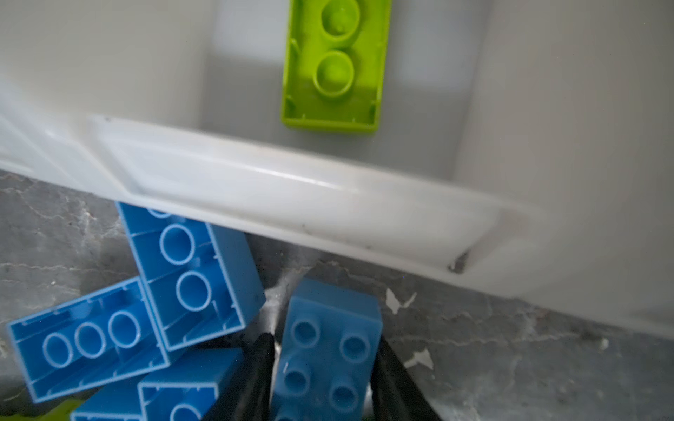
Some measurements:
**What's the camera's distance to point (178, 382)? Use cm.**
Estimated at 8.4 cm.

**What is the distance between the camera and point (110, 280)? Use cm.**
The camera is 11.2 cm from point (110, 280).

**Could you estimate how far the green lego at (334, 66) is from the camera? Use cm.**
The camera is 7.6 cm from the green lego at (334, 66).

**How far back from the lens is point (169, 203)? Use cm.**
It's 6.6 cm away.

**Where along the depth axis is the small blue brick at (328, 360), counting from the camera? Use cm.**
Roughly 7.9 cm from the viewpoint.

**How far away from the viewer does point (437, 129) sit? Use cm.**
8.3 cm or so.

